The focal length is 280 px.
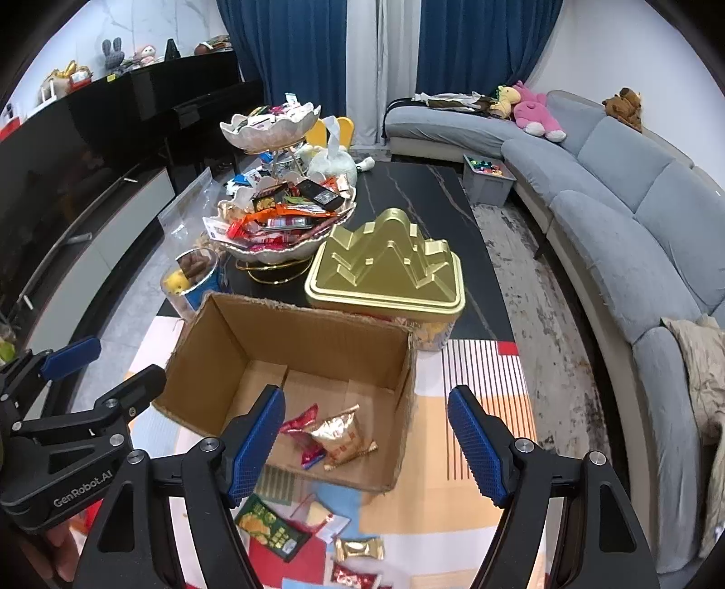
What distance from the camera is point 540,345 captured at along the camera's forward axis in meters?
0.868

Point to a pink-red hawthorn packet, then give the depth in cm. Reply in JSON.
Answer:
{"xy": [299, 419], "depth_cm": 29.9}

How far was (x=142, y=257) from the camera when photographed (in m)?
1.180

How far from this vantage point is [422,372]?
0.394 metres

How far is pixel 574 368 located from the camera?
2.626 feet

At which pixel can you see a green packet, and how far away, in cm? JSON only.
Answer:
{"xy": [268, 530], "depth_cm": 24.1}

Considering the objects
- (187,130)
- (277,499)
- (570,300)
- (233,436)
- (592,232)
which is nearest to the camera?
(233,436)

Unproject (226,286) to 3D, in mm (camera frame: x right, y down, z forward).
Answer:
(-203, -37, 371)

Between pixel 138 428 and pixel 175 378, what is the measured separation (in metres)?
0.226

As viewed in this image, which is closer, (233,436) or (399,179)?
(233,436)

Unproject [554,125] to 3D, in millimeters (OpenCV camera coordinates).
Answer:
(1356, -1342, 1327)

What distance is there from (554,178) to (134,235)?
2.051 metres

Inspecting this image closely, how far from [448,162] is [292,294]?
1.625m

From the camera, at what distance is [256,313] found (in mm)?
287

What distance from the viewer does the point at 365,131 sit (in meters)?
2.043

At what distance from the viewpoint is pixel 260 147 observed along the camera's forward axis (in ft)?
1.352

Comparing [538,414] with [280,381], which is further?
[538,414]

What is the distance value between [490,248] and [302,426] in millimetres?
1203

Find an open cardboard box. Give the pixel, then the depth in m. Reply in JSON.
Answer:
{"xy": [226, 330], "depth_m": 0.322}

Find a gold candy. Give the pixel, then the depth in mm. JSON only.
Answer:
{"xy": [360, 549], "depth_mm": 232}

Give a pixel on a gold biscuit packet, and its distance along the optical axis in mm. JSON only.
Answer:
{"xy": [340, 436], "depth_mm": 275}

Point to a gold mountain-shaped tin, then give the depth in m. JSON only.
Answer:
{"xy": [390, 267], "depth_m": 0.322}

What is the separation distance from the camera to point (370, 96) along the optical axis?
5.888ft
